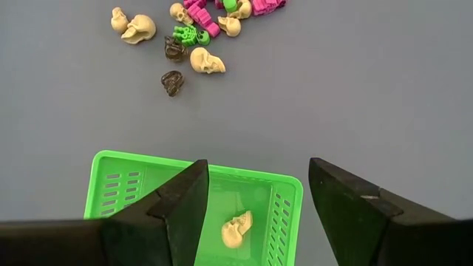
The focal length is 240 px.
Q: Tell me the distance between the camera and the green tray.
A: Around 20.7cm
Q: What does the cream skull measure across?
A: Around 1.8cm
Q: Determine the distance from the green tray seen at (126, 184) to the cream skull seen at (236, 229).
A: Around 10.2cm
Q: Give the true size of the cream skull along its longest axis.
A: Around 3.0cm
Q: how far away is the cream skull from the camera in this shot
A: Around 19.9cm
